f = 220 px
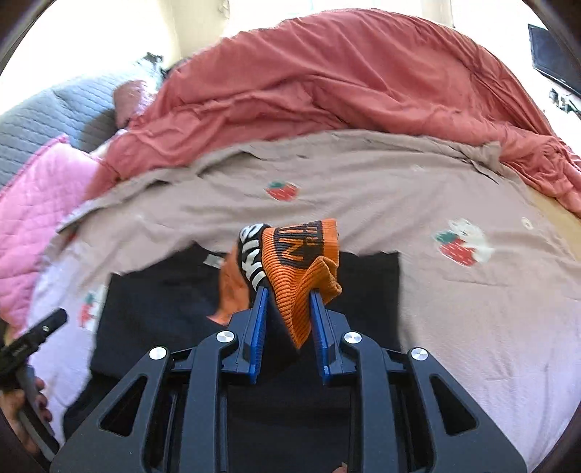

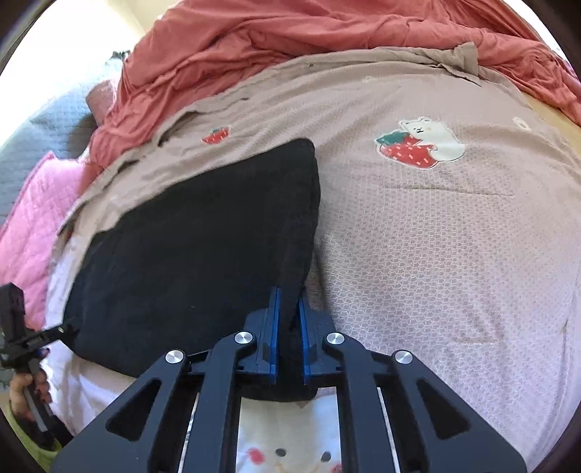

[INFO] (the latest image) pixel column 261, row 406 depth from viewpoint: 118 millimetres
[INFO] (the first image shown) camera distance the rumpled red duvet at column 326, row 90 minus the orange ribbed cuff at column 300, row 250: 306 millimetres
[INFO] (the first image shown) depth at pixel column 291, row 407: 148 millimetres
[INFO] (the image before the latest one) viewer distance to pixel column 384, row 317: 197 millimetres
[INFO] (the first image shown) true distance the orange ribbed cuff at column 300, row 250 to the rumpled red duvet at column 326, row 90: 478 millimetres
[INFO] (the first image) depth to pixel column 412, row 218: 291 millimetres
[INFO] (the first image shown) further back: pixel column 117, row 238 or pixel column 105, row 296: pixel column 117, row 238
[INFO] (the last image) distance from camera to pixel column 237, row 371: 64 millimetres
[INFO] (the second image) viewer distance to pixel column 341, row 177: 202 millimetres
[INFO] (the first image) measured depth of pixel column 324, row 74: 417 millimetres
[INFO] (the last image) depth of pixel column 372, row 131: 219 millimetres
